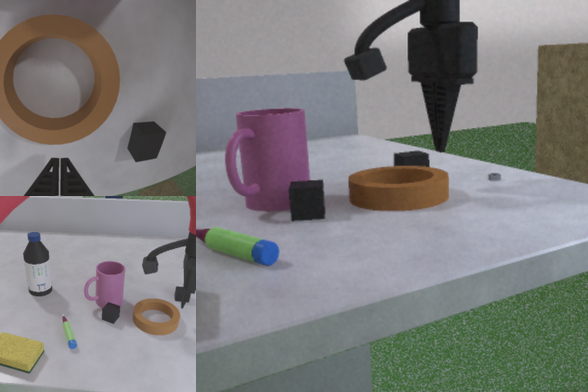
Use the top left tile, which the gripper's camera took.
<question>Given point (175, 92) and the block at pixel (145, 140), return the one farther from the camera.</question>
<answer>Point (175, 92).</answer>
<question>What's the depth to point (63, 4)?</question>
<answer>10.4 centimetres.</answer>
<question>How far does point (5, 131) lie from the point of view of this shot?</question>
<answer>12.4 centimetres.</answer>
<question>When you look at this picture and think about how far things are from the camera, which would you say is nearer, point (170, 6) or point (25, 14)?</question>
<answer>Point (25, 14).</answer>
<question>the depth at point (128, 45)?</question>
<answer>13.0 centimetres.</answer>
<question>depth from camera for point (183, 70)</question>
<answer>15.5 centimetres.</answer>
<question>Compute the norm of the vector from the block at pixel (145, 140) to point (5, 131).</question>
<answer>14.9 centimetres.</answer>
